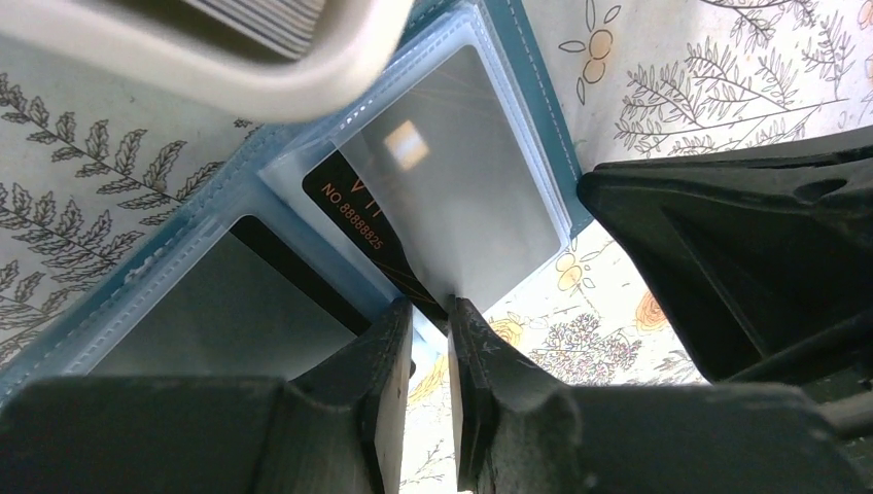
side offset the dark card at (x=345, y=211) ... 22 mm to the left
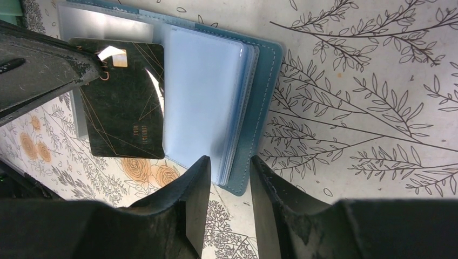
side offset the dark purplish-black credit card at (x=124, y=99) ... 72 mm to the left
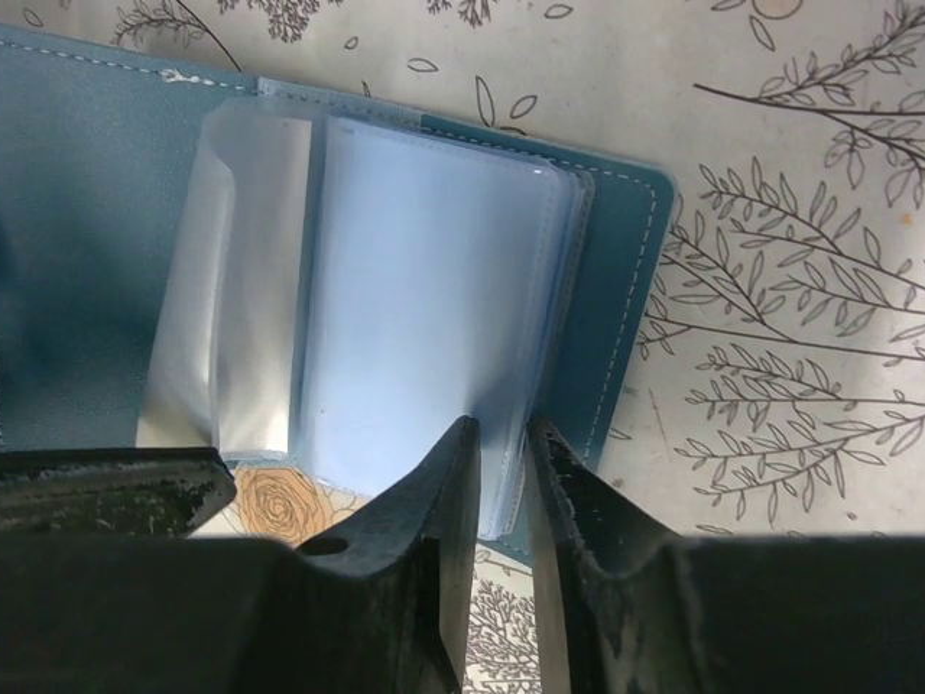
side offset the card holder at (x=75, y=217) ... 96 mm to the left
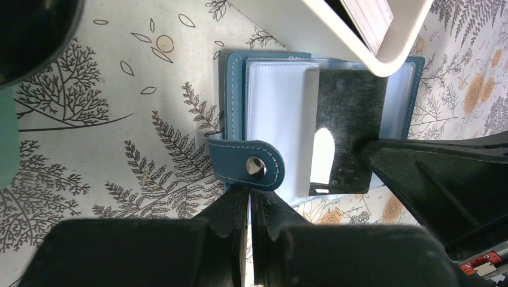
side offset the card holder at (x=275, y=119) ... 14 mm to the right
